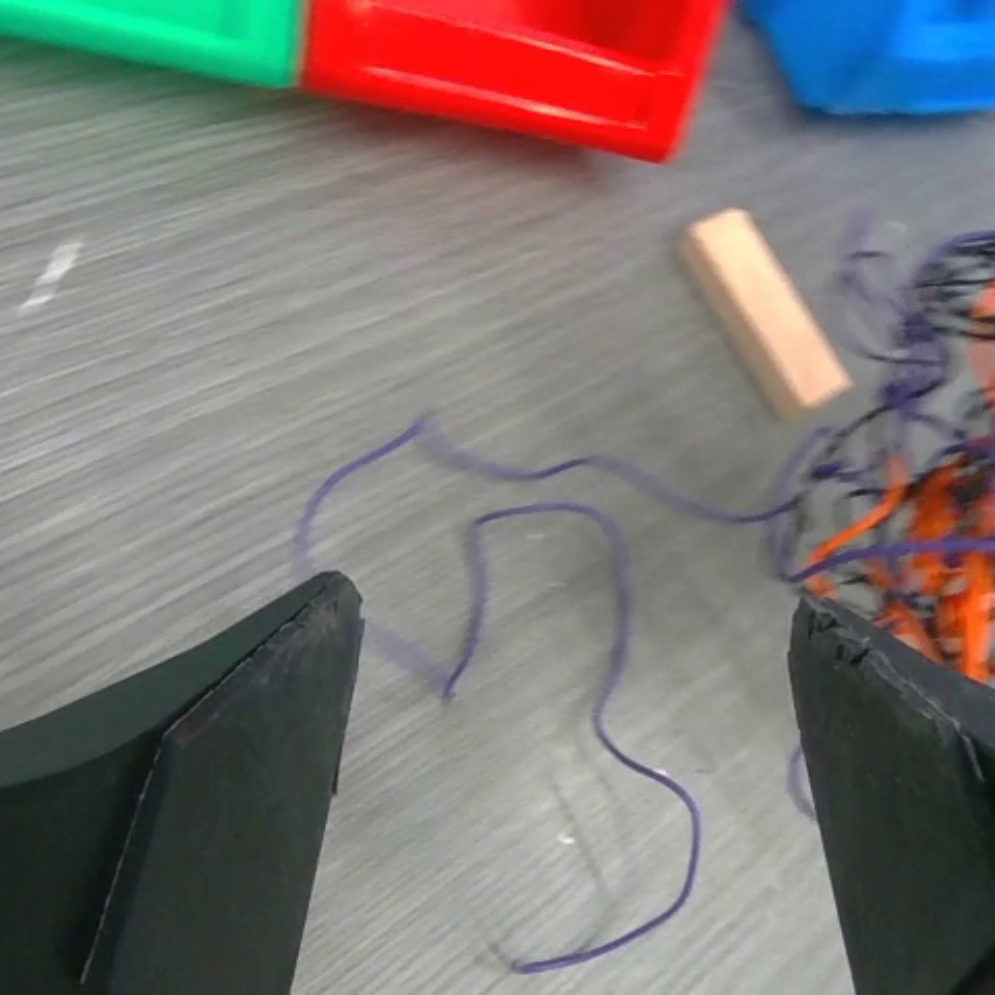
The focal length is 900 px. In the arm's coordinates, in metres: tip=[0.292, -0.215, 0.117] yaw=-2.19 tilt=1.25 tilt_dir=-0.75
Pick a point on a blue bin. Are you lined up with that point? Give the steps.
Blue bin: at (879, 57)
Where the gripper would land if lowered vertically: (425, 694)
Offset right in the image ≈ 0.136 m
Offset up in the image ≈ 0.227 m
Image right, in the arm's axes = (cos(yaw), sin(yaw)) = (cos(-2.19), sin(-2.19)) = (-0.580, -0.814)
Image up, in the arm's axes = (-sin(yaw), cos(yaw)) = (0.814, -0.580)
Move = offset right × image right + offset up × image up = 0.136 × (-0.580, -0.814) + 0.227 × (0.814, -0.580) = (0.106, -0.242) m
Goal = tip + move = (0.292, -0.215) + (0.106, -0.242) = (0.398, -0.457) m
Distance to move = √(0.106² + (-0.242)²) = 0.264 m
Lined up (within 0.02 m)? 0.264 ≥ 0.02, so no
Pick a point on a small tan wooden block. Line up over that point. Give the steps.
Small tan wooden block: at (794, 367)
Where the gripper would land if lowered vertically: (425, 694)
Offset right in the image ≈ 0.117 m
Offset up in the image ≈ 0.117 m
Image right, in the arm's axes = (cos(yaw), sin(yaw)) = (cos(-2.19), sin(-2.19)) = (-0.580, -0.814)
Image up, in the arm's axes = (-sin(yaw), cos(yaw)) = (0.814, -0.580)
Move = offset right × image right + offset up × image up = 0.117 × (-0.580, -0.814) + 0.117 × (0.814, -0.580) = (0.027, -0.163) m
Goal = tip + move = (0.292, -0.215) + (0.027, -0.163) = (0.319, -0.378) m
Distance to move = √(0.027² + (-0.163)²) = 0.165 m
Lined up already (within 0.02 m)? 0.165 ≥ 0.02, so no
